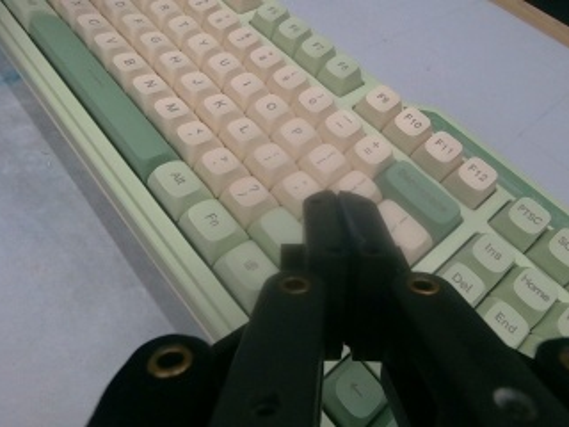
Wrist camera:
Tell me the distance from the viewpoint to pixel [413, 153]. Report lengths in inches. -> 7 in
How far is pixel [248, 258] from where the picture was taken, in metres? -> 0.14 m
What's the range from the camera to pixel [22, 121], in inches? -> 8 in
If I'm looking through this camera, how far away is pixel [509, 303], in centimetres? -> 14 cm
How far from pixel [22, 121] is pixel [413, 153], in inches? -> 8 in
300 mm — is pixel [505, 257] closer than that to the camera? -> Yes
